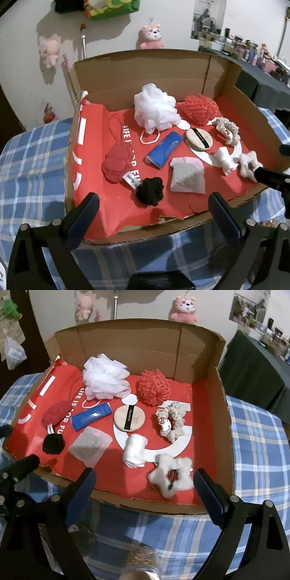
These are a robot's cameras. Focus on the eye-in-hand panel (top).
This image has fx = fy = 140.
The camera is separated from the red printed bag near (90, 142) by 21.6 cm.
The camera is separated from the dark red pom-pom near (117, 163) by 19.0 cm.
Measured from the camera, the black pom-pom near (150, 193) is 15.5 cm away.
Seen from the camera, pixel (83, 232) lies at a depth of 7.2 cm.
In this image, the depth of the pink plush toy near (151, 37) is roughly 73.0 cm.
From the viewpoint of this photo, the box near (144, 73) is 25.1 cm away.
